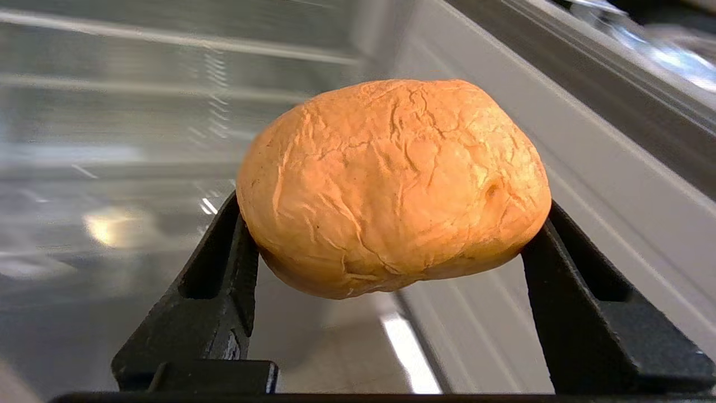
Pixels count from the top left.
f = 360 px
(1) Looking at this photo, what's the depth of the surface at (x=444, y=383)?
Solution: 0.407 m
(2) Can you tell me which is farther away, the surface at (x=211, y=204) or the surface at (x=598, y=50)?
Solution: the surface at (x=211, y=204)
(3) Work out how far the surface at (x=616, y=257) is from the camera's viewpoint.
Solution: 0.239 m
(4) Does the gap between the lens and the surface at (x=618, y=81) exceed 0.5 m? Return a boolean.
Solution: false
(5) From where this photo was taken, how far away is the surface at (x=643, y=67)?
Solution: 0.219 m
